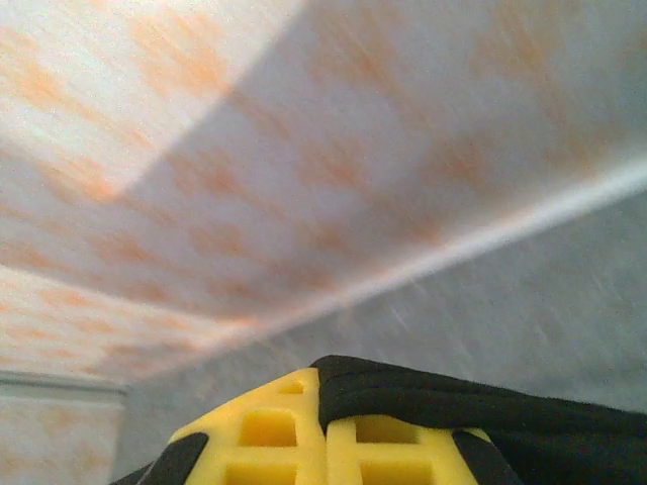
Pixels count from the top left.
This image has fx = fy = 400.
How far off is point (529, 165) from whoever took this picture (inches)?
12.0 inches
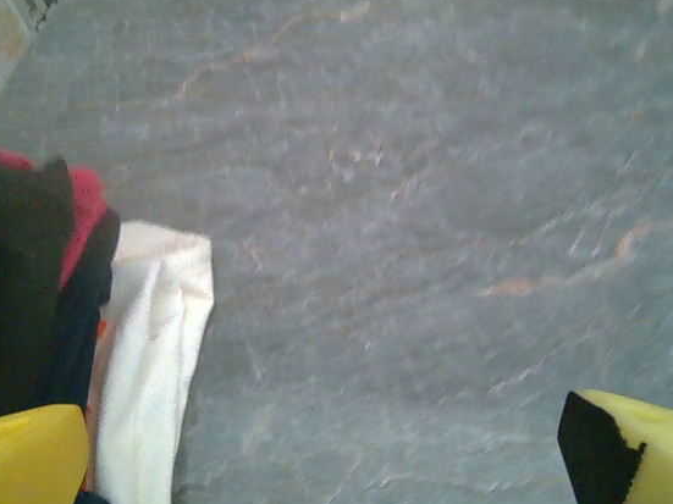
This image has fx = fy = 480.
How far off is point (533, 366) from whoever took this picture (inches)?
10.2 inches
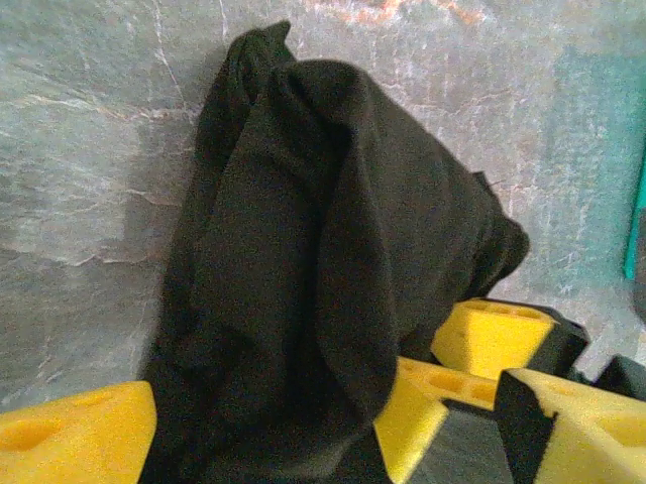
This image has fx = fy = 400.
How far off is point (193, 112) from whoever took this picture (inches)?
5.0 inches
